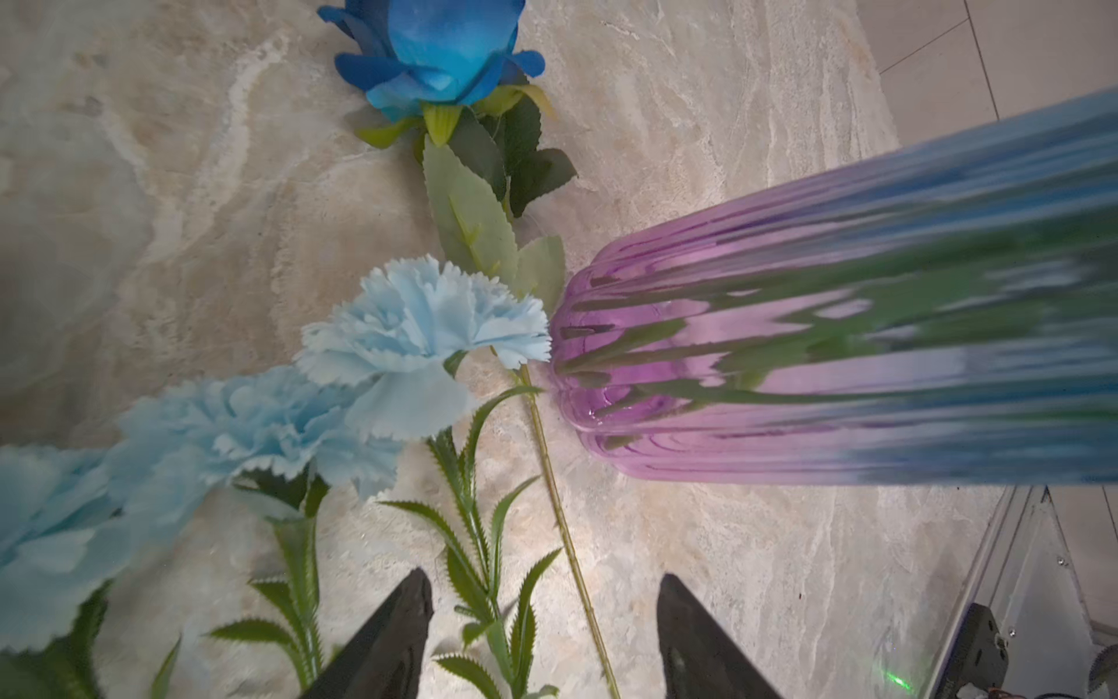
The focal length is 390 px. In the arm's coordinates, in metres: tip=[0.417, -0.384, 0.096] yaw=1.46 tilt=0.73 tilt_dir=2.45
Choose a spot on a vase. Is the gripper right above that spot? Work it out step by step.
Vase: pixel (846, 339)
Where the gripper would land: (469, 512)
Gap right in the image: about 0.056 m
Gap up in the image: about 0.054 m
Image right, in the arm's axes = (cos(yaw), sin(yaw)) = (cos(1.46), sin(1.46)) = (0.111, 0.994)
Image up, in the arm's axes = (-sin(yaw), cos(yaw)) = (-0.994, 0.111)
Move = gap right * image right + gap up * image up = 0.056 * (0.111, 0.994) + 0.054 * (-0.994, 0.111) = (-0.047, 0.062) m
New position = tip + move = (0.417, -0.384) + (-0.047, 0.062) = (0.370, -0.322) m
Length of the move = sqrt((-0.047)^2 + 0.062^2) = 0.078 m
Lined up (within 0.02 m)? 0.078 >= 0.02, so no
